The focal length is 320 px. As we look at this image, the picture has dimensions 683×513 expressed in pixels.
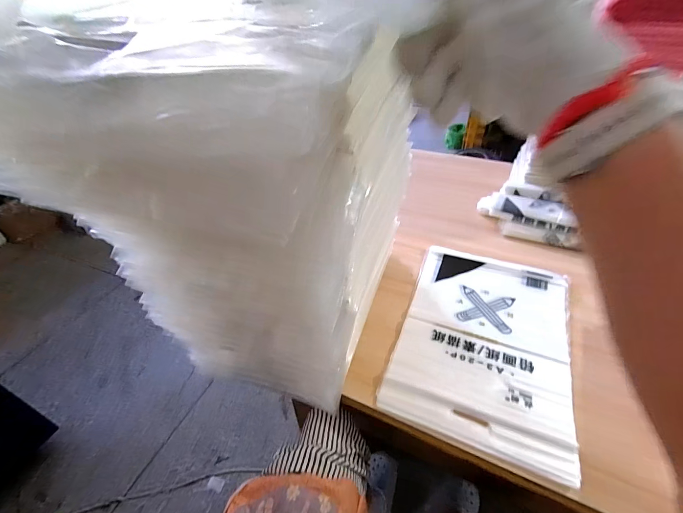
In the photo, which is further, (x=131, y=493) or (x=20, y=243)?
(x=20, y=243)

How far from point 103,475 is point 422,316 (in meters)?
1.556

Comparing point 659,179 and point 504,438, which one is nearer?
point 659,179

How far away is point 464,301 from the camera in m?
0.788

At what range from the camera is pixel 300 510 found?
0.492 m

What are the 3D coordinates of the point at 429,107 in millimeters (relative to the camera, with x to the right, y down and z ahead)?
(53, -90, 193)

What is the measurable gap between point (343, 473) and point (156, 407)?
1.392m

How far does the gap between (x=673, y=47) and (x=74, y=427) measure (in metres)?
2.611

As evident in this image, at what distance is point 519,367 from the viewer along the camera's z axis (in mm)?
643

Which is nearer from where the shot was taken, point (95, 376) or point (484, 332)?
point (484, 332)

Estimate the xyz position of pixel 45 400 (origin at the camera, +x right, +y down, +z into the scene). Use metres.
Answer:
(-1.519, 0.740, 1.640)

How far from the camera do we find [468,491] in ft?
2.989

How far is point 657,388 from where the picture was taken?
0.160m

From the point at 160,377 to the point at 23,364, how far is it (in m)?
0.854

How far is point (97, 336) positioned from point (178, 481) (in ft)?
3.655

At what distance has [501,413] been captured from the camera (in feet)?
1.899

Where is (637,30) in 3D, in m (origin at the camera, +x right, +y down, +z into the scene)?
(0.720, -0.550, 0.778)

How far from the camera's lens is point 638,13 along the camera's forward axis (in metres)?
0.766

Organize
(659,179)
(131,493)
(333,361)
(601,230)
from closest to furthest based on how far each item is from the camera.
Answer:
(659,179) → (601,230) → (333,361) → (131,493)

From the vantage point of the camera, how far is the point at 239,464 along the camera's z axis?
1.343 metres

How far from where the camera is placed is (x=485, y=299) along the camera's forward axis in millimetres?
793

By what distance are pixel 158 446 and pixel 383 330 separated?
1314 mm

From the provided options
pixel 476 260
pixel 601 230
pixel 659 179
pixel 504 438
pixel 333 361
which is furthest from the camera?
pixel 476 260
